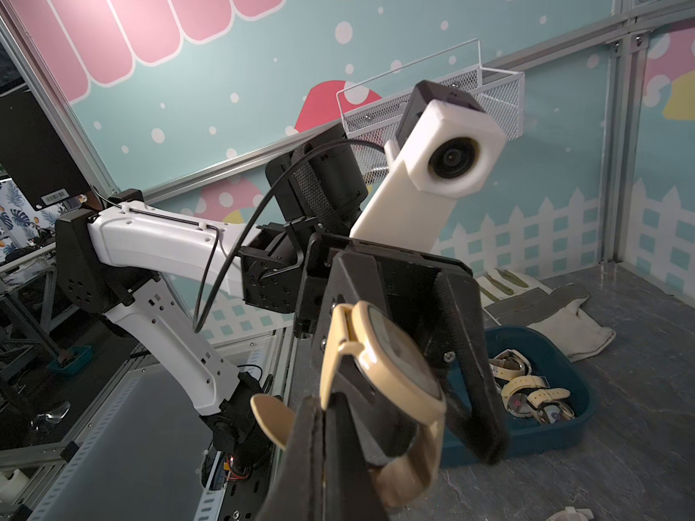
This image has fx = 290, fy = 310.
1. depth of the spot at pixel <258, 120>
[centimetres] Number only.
56.1
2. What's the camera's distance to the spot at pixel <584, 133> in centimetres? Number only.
60.6
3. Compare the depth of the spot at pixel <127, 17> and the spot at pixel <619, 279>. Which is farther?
spot at pixel <619, 279>
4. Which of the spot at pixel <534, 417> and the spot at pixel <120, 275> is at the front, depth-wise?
spot at pixel <120, 275>
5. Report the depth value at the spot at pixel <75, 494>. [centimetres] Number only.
52.2
